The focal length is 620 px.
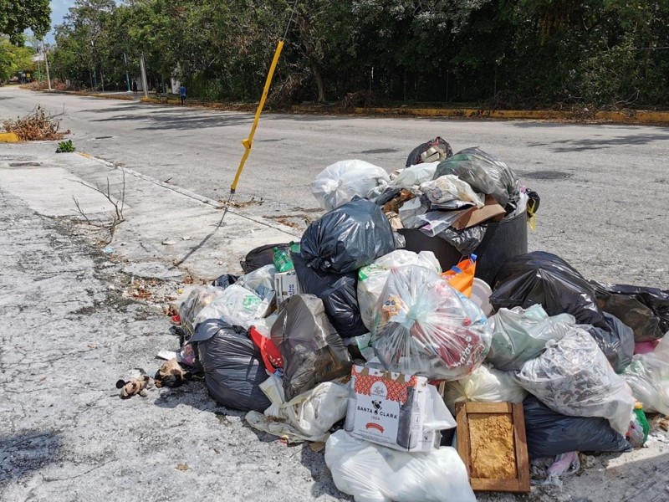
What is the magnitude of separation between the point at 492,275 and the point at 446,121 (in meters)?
14.7

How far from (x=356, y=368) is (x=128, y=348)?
178 centimetres

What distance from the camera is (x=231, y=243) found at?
6.07 m

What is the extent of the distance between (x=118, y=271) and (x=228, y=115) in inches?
825

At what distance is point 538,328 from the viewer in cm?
290

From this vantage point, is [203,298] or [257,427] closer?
[257,427]

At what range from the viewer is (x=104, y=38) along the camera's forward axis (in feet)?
197

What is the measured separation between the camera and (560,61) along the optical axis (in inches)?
727

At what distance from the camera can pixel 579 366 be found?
8.79 ft

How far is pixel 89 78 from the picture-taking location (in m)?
71.4

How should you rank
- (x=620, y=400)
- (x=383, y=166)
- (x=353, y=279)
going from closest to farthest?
(x=620, y=400), (x=353, y=279), (x=383, y=166)

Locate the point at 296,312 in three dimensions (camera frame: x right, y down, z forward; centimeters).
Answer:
(-20, 32, 317)

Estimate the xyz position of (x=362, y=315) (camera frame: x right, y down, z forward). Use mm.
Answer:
(147, 335, 3230)

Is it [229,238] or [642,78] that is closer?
[229,238]

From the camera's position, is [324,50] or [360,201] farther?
[324,50]

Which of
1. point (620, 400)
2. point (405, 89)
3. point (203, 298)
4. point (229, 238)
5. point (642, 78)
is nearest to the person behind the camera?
point (620, 400)

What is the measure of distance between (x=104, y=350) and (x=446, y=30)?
19.8 m

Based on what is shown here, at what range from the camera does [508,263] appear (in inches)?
139

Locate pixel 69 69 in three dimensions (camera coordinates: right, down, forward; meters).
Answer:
(-30.13, -20.61, 70.19)

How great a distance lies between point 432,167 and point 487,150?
7.14 metres

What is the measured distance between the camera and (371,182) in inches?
179

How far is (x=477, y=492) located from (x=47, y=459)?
6.27ft

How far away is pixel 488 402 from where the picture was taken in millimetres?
2791
